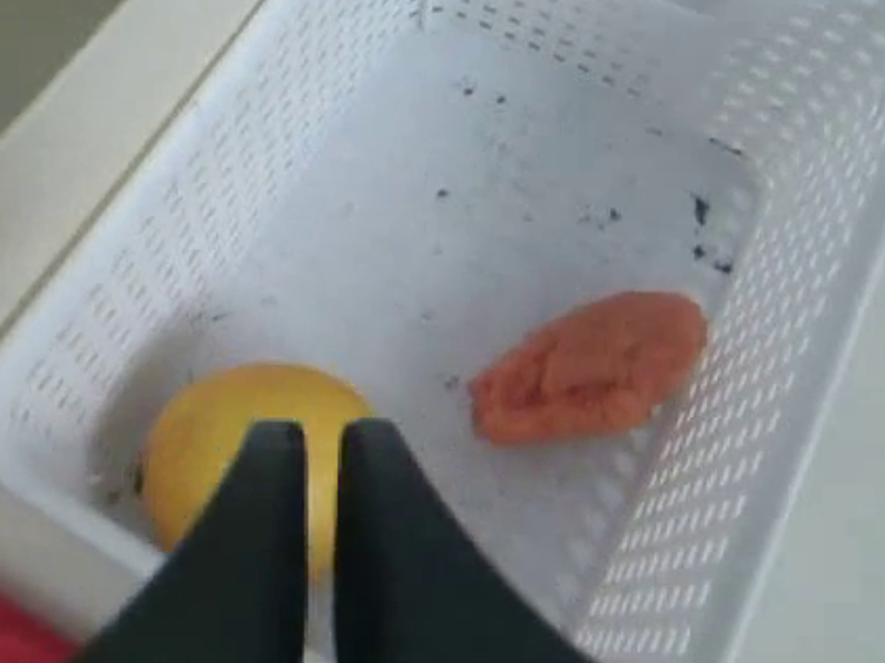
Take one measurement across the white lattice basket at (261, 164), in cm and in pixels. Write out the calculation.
Physical span ≈ 14.6 cm
Edge pixels: (168, 128), (832, 382)
Span in pixels = √((832 − 168)² + (382 − 128)²) = 711 px
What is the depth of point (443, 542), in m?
0.089
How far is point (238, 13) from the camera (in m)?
0.234
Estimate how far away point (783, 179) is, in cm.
30.7
